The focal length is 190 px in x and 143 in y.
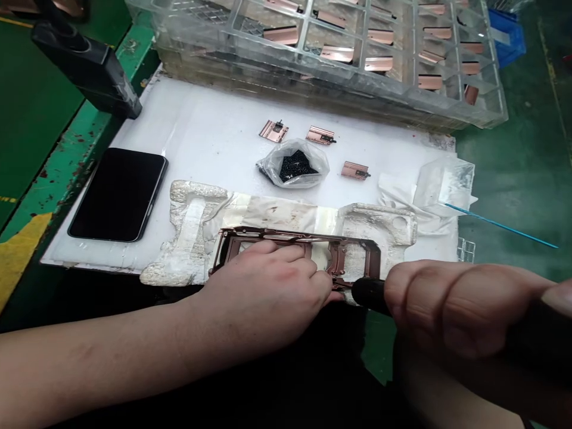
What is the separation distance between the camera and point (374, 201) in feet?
1.06

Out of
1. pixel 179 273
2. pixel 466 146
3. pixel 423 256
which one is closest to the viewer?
pixel 179 273

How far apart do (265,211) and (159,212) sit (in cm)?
14.5

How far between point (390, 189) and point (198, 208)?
1.039ft

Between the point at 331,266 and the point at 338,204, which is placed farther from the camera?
the point at 338,204

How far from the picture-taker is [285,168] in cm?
29.7

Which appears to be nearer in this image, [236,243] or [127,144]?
[236,243]

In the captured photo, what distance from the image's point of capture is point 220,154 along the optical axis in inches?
11.52

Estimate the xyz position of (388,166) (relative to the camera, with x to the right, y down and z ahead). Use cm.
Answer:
(18.8, -11.7, 34.7)

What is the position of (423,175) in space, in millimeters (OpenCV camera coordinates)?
(256, -96, 351)

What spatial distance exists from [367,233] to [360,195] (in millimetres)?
99

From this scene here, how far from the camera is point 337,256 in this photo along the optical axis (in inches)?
9.67

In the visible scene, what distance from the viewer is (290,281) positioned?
14.8cm

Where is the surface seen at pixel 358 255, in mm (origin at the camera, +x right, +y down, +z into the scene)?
(99, 74, 255)

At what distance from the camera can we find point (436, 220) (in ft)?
1.07

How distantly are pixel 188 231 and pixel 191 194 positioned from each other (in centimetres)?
6.5

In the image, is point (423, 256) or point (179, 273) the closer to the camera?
point (179, 273)

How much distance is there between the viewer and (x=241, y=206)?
0.26 metres

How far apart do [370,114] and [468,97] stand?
152mm

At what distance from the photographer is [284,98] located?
35.0 centimetres

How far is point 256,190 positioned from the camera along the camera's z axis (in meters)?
0.29

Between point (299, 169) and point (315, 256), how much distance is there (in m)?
0.18

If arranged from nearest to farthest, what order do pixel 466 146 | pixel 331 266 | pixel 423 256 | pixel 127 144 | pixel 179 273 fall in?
pixel 179 273 < pixel 331 266 < pixel 127 144 < pixel 423 256 < pixel 466 146
